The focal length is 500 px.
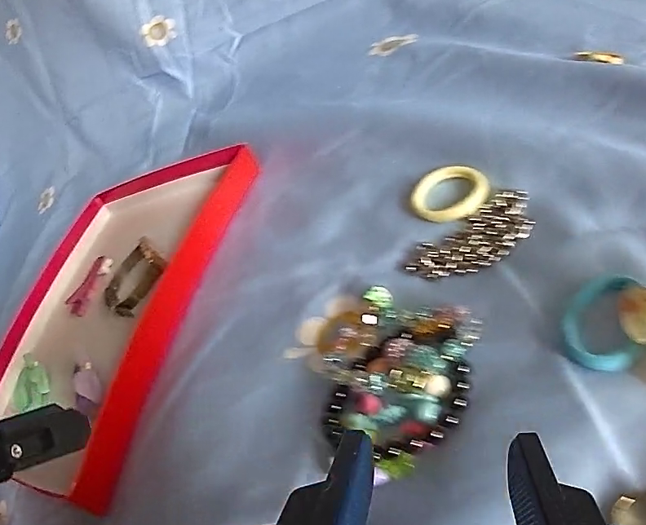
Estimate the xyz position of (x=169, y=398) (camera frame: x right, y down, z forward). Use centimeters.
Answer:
(-8.7, 7.1, 26.0)

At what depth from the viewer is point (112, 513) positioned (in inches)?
8.79

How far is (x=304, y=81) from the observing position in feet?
1.51

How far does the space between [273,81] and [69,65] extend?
1.234 feet

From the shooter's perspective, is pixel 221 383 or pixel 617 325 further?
pixel 221 383

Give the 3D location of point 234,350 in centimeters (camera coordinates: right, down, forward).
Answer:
(-4.8, 4.5, 26.2)

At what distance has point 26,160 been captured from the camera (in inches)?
29.79

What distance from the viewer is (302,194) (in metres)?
0.34

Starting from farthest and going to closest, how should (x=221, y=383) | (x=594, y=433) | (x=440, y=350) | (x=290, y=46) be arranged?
(x=290, y=46), (x=221, y=383), (x=440, y=350), (x=594, y=433)

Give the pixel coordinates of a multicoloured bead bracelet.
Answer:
(404, 380)

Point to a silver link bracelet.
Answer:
(472,243)

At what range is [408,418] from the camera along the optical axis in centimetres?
17.5

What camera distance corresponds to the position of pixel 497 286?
203mm

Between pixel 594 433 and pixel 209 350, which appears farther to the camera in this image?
pixel 209 350

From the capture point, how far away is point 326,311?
24.9cm

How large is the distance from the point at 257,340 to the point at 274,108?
266 mm

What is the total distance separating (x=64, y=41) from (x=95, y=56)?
7.4cm

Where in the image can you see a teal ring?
(595,334)

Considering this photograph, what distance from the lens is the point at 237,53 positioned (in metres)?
0.56

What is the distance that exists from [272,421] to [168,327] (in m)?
0.12

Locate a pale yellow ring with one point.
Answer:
(449,194)
